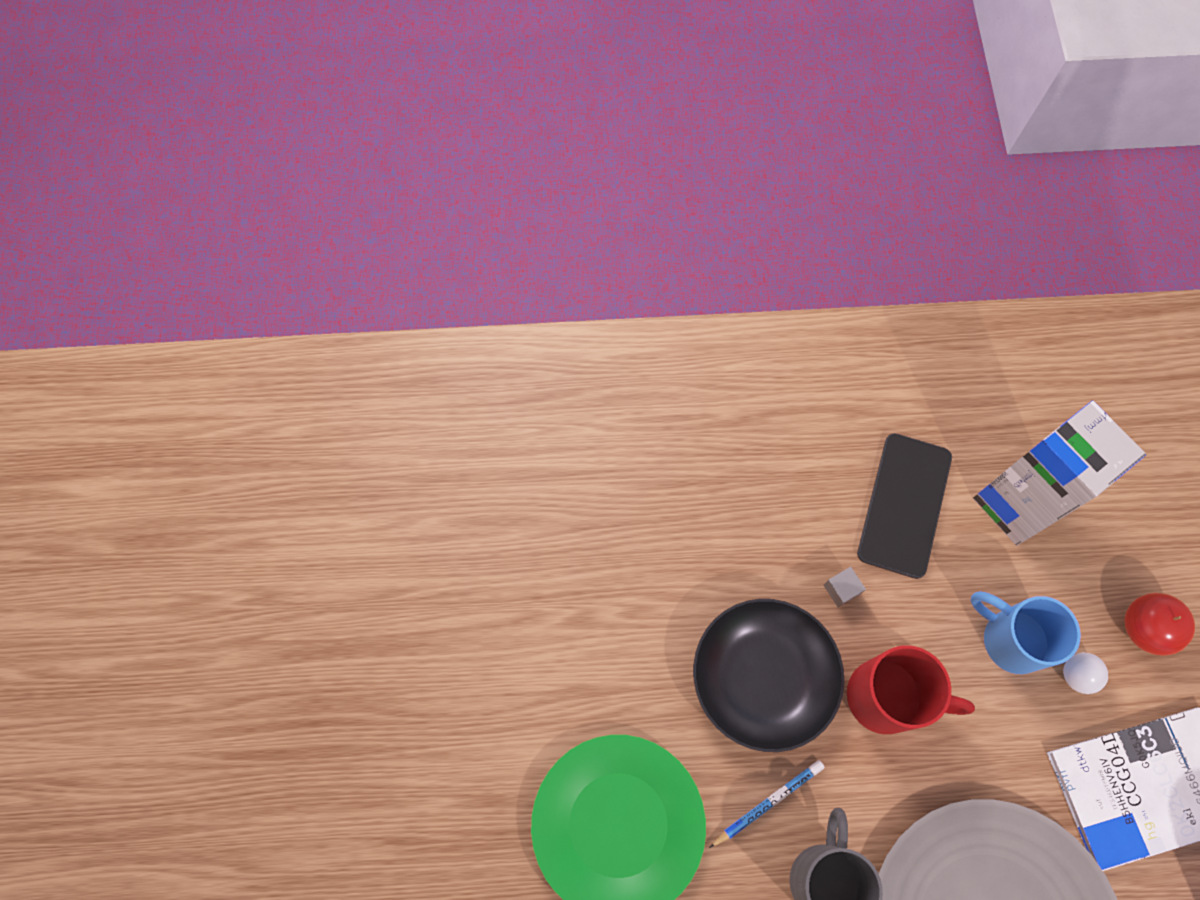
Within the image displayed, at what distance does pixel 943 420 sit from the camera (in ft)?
3.88

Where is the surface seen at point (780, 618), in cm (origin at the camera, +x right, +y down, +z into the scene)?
(19.7, 18.3, 109.1)

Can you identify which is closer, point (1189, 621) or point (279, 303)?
point (1189, 621)

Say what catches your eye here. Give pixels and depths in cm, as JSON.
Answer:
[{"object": "mug", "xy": [902, 691], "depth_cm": 107.7}]

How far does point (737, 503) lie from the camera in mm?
1151

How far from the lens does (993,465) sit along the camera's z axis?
1.17 m

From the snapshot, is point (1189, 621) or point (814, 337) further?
point (814, 337)

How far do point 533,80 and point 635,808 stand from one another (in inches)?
66.39

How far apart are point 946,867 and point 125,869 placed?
2.749ft

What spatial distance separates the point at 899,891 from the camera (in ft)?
3.29

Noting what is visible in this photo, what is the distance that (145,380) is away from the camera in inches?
47.44

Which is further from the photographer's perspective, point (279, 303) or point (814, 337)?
point (279, 303)

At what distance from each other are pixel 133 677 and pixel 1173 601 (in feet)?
3.66

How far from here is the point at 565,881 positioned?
39.67 inches

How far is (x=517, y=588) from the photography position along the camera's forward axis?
3.673ft

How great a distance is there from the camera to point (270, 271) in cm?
206.4

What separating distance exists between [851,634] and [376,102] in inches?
65.08

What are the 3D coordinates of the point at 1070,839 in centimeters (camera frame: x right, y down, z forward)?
(47.5, 39.3, 101.2)
